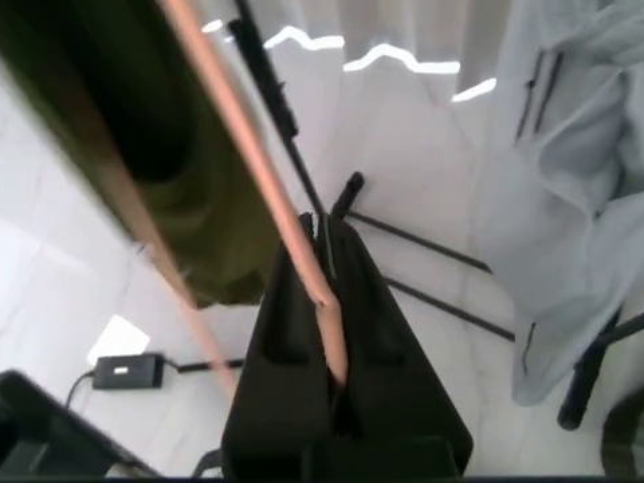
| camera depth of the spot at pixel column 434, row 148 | 1345 mm. |
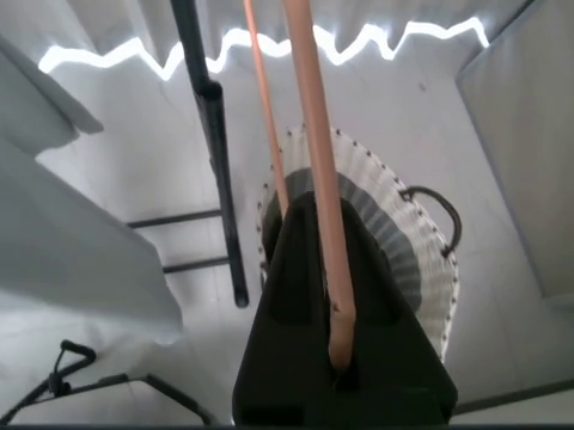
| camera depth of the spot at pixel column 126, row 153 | 1187 mm. |
